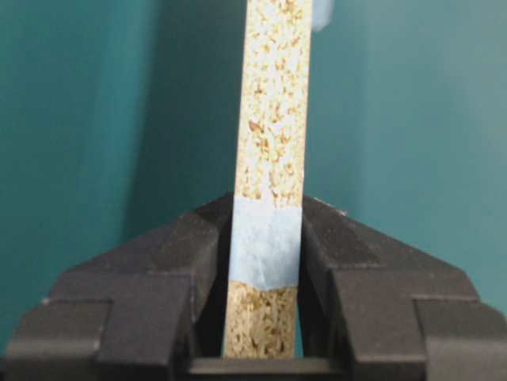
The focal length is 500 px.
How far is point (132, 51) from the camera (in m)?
0.19
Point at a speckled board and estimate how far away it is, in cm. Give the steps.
Location: (273, 103)
Edge pixels: (235, 176), (303, 181)
Apparent span = √((303 − 235)² + (181 − 176)²) = 68 px
Real span ≈ 1.6 cm
Distance = focal length × real span ÷ apparent span = 500 × 1.6 ÷ 68 = 11.8 cm
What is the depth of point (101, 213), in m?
0.19
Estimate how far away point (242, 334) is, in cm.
11.7
